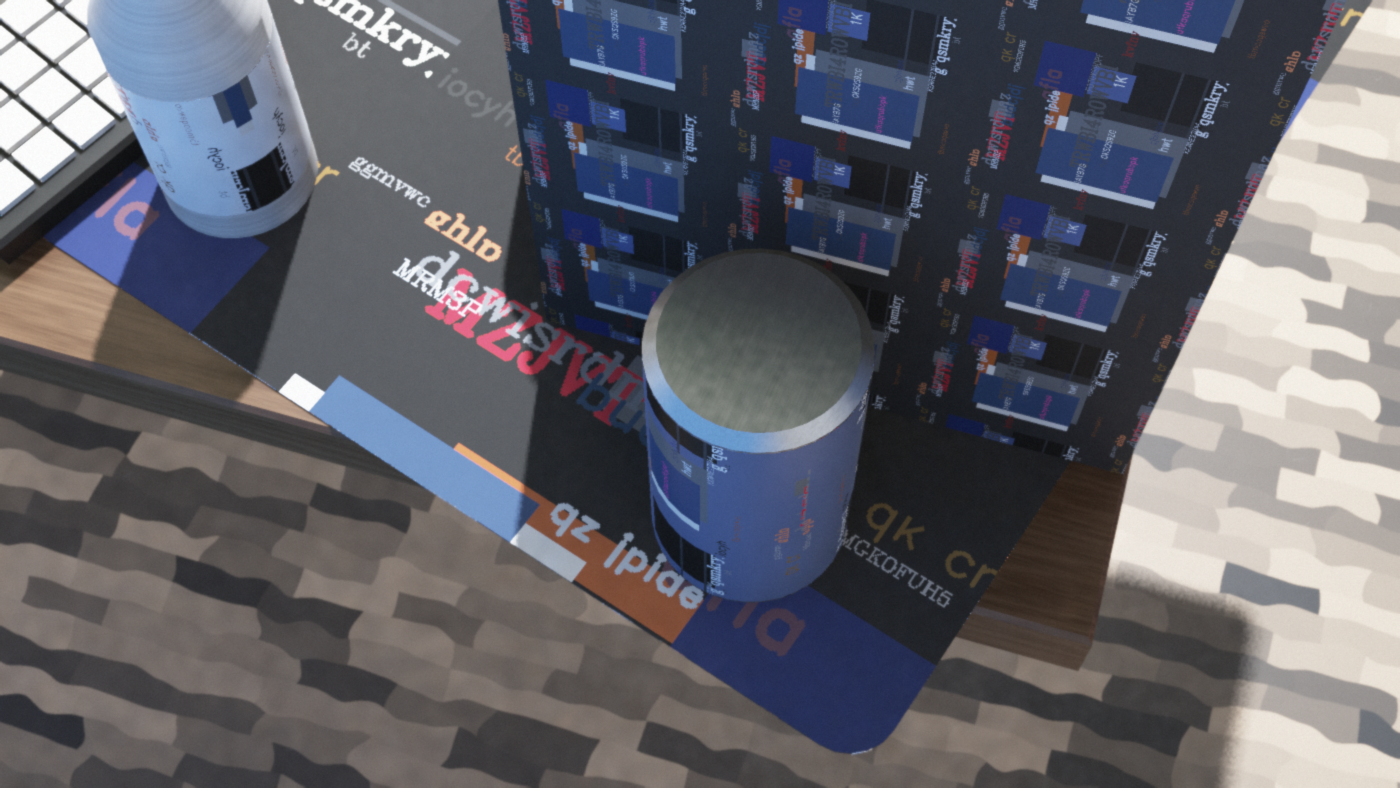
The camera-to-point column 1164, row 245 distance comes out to 0.515 metres.
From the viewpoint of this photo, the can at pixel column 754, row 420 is 0.511 metres away.
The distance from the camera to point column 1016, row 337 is 0.580 metres.
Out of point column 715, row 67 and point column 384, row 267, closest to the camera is point column 715, row 67.
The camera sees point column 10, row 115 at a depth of 0.687 metres.
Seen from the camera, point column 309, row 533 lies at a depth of 1.391 metres.
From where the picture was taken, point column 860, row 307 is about 0.531 metres away.
